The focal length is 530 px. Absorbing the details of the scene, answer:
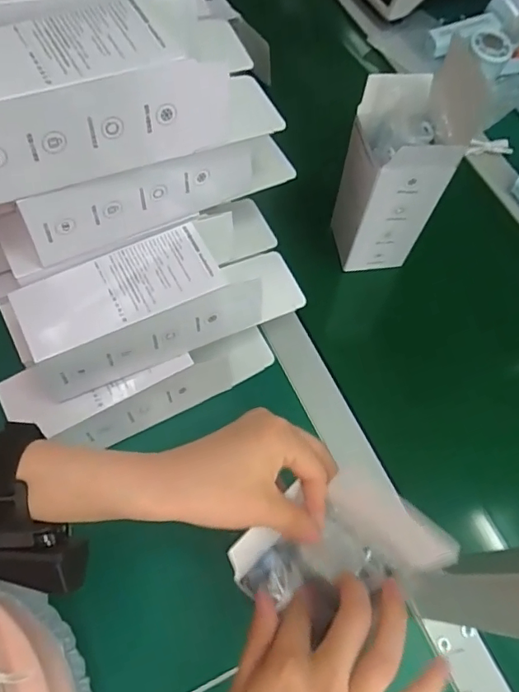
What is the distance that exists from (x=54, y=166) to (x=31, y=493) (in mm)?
213

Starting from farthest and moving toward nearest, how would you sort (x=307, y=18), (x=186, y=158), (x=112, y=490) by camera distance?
(x=307, y=18)
(x=186, y=158)
(x=112, y=490)

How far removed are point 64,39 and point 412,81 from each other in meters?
0.297

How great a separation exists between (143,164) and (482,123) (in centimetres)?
56.5

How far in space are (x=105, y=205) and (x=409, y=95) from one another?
29.0 centimetres

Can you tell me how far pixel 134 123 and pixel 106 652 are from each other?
438 mm

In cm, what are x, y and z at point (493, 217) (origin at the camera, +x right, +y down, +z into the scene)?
(31.2, -17.1, 70.2)

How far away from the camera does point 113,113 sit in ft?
1.148

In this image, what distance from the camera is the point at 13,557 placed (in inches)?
12.41

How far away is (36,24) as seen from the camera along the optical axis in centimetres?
34.5

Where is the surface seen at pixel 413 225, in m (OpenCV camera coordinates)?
(0.160, -0.125, 0.545)

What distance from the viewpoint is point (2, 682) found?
265mm

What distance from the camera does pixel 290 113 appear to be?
1274mm

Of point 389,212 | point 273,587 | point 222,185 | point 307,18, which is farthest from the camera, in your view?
point 307,18

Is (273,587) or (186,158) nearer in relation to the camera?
(273,587)

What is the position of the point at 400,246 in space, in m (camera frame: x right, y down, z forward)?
(0.155, -0.109, 0.576)

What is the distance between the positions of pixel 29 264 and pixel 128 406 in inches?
5.82

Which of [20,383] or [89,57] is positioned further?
[20,383]

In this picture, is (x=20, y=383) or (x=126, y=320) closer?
(x=126, y=320)

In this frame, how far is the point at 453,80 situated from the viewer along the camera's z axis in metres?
0.445

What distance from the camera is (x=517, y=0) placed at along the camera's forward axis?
743 mm

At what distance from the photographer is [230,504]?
290 millimetres

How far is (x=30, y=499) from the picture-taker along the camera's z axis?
0.294 meters
